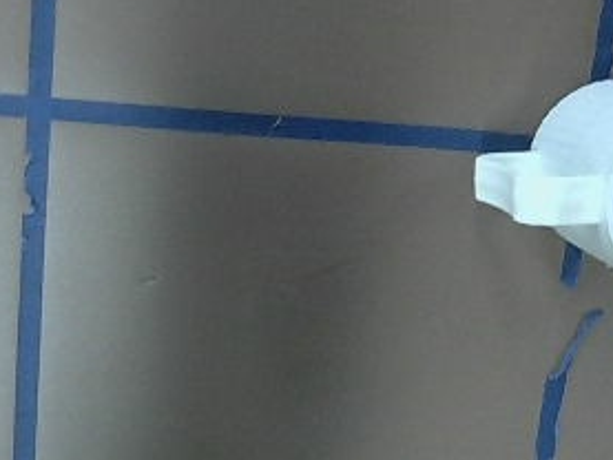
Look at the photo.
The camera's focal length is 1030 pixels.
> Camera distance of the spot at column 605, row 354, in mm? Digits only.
482
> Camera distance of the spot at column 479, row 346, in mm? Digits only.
474
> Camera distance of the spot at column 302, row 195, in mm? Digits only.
450
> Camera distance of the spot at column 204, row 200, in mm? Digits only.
445
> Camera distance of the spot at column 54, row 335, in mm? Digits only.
450
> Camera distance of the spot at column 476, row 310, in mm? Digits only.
470
